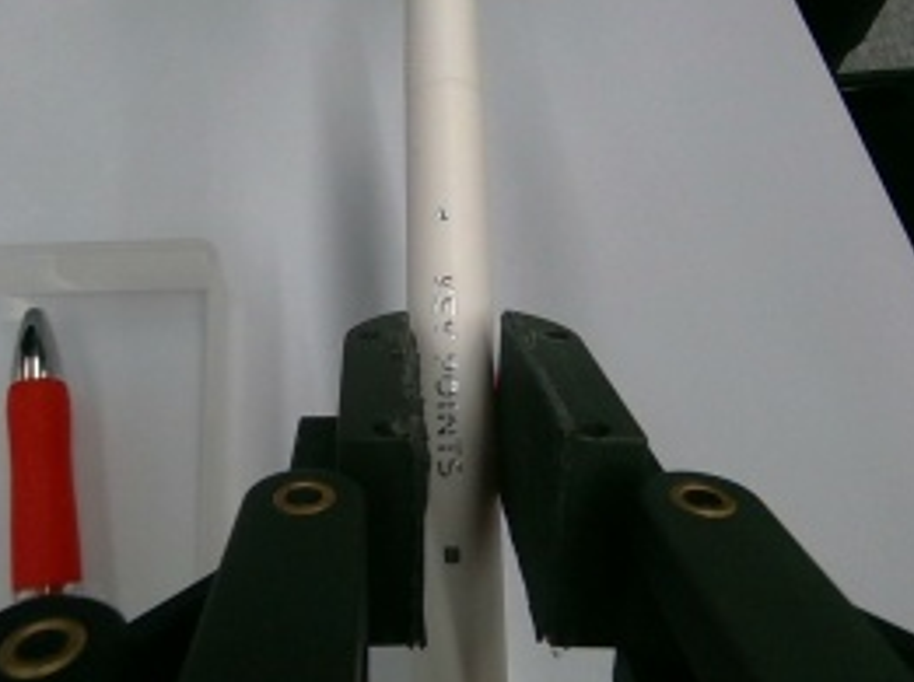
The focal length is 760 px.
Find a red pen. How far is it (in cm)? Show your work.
Location: (40, 466)
Opposite edges: (12, 451), (71, 450)
Size in pixels = sqrt((71 - 12)**2 + (451 - 450)**2) = 59 px
Real size ~ 1.0 cm
Depth = focal length * real size / size in pixels = 760 * 1.0 / 59 = 12.9 cm
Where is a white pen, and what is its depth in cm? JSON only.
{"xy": [446, 222], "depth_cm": 9.7}
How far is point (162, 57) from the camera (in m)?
0.187
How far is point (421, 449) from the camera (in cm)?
8.0
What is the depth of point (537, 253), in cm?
17.1
